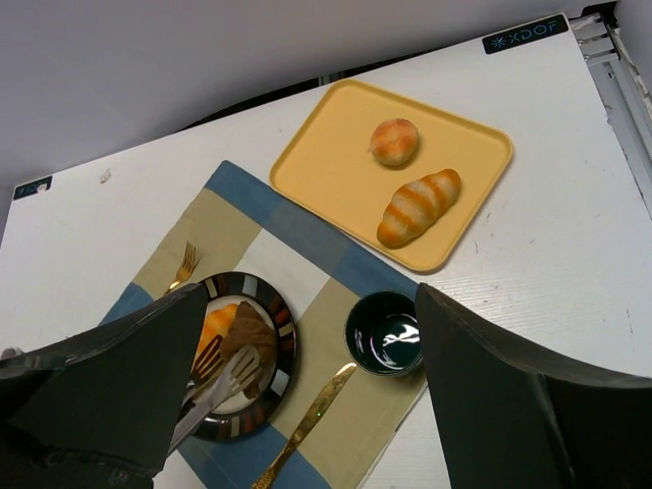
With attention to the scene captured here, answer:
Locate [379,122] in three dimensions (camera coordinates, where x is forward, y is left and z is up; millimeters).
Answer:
(600, -80, 192)

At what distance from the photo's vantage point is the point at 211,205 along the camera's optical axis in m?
0.657

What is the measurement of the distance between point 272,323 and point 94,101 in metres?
0.514

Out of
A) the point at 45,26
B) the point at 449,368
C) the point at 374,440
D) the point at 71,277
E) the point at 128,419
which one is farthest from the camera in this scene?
the point at 71,277

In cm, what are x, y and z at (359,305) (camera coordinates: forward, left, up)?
(43.1, -3.5, -5.9)

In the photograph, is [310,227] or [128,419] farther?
[310,227]

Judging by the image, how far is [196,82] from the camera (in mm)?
672

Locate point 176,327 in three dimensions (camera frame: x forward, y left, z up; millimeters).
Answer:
(121, 45, -23)

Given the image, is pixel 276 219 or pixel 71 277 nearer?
pixel 276 219

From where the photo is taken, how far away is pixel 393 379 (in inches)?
18.61

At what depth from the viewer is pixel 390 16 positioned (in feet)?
1.870

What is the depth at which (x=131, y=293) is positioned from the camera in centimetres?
65.5

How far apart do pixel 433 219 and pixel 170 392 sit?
0.441 metres

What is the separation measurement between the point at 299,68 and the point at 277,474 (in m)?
0.601

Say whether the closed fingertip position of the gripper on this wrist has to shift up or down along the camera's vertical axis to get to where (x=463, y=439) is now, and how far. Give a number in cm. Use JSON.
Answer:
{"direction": "down", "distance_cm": 3.2}

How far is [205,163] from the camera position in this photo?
69.8 centimetres

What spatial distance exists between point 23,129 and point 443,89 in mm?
750

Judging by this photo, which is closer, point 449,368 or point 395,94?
point 449,368

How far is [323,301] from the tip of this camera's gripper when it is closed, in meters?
0.389

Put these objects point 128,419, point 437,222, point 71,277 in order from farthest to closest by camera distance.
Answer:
point 71,277 > point 437,222 > point 128,419

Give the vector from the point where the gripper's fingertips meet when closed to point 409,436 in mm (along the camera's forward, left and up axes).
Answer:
(300, -100, -194)

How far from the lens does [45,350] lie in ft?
0.276

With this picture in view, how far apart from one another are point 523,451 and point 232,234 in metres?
0.582

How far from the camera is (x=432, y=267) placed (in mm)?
494

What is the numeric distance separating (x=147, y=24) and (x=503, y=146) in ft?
1.731

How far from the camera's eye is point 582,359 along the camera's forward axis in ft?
1.370

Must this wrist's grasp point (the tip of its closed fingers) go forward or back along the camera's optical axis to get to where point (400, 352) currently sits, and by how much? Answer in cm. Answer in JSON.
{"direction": "forward", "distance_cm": 32.0}
